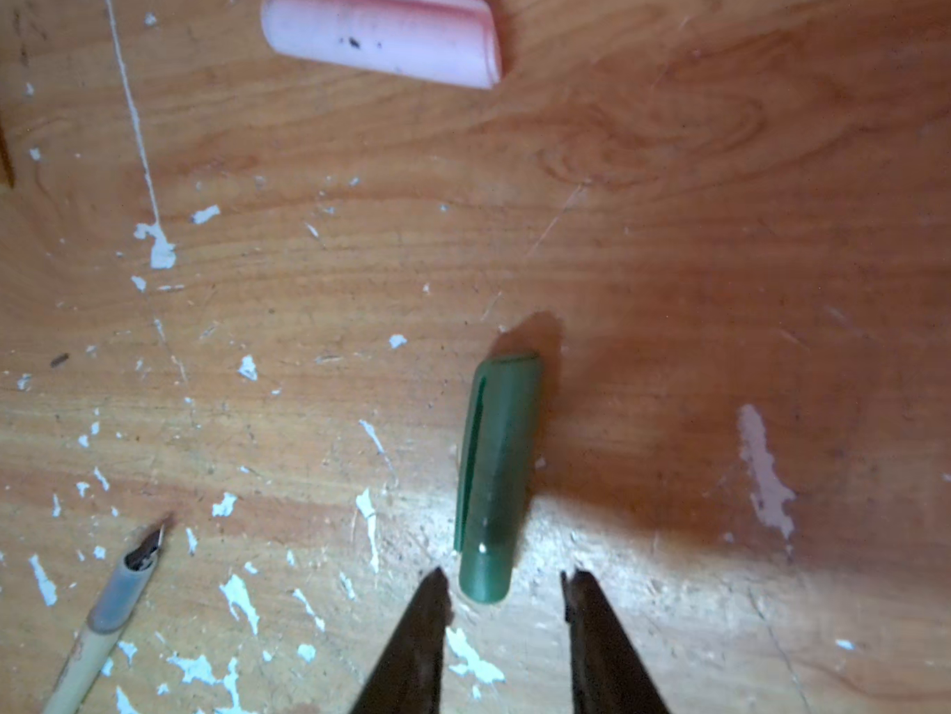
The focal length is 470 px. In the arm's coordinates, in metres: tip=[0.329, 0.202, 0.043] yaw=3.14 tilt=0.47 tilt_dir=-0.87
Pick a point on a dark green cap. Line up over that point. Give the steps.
Dark green cap: at (492, 472)
Spot straight below the gripper: (534, 529)
Offset right in the image ≈ -0.007 m
Offset up in the image ≈ 0.017 m
Image right, in the arm's axes = (cos(yaw), sin(yaw)) = (cos(3.14), sin(3.14)) = (-1.000, 0.002)
Image up, in the arm's axes = (-sin(yaw), cos(yaw)) = (-0.002, -1.000)
Move = offset right × image right + offset up × image up = -0.007 × (-1.000, 0.002) + 0.017 × (-0.002, -1.000) = (0.007, -0.017) m
Goal = tip + move = (0.329, 0.202) + (0.007, -0.017) = (0.336, 0.185) m
Length of the move = √(0.007² + (-0.017)²) = 0.018 m
Lined up before the move (within 0.02 m)? 0.018 < 0.02, so yes
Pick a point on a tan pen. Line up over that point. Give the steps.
Tan pen: at (112, 611)
Spot straight below the gripper: (534, 529)
Offset right in the image ≈ -0.142 m
Offset up in the image ≈ -0.045 m
Image right, in the arm's axes = (cos(yaw), sin(yaw)) = (cos(3.14), sin(3.14)) = (-1.000, 0.002)
Image up, in the arm's axes = (-sin(yaw), cos(yaw)) = (-0.002, -1.000)
Move = offset right × image right + offset up × image up = -0.142 × (-1.000, 0.002) + (-0.045) × (-0.002, -1.000) = (0.142, 0.045) m
Goal = tip + move = (0.329, 0.202) + (0.142, 0.045) = (0.471, 0.247) m
Length of the move = √(0.142² + 0.045²) = 0.149 m
Lined up before the move (within 0.02 m)? 0.149 ≥ 0.02, so no
